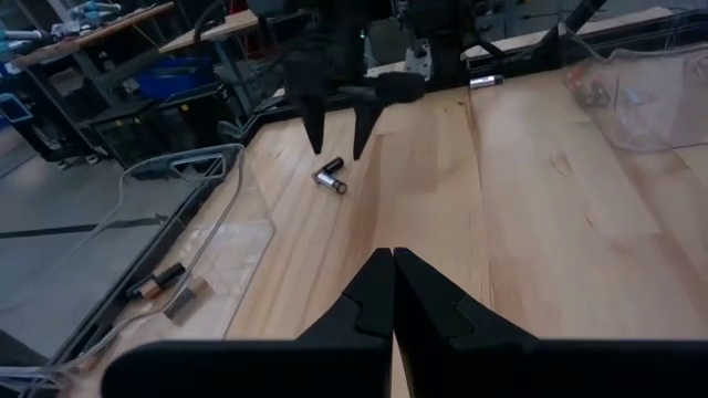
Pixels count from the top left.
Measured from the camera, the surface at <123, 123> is 261.6 cm away.
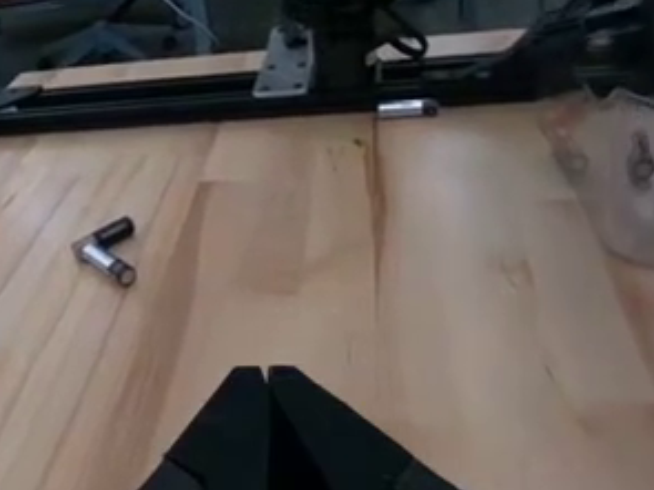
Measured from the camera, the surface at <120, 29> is 327.5 cm away.
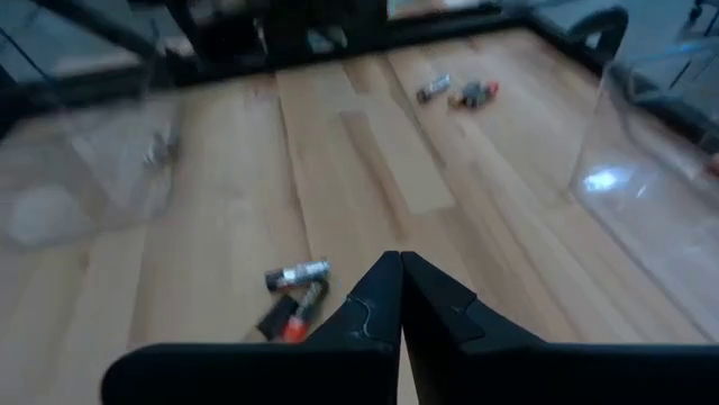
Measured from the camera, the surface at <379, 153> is 37.6 cm away.
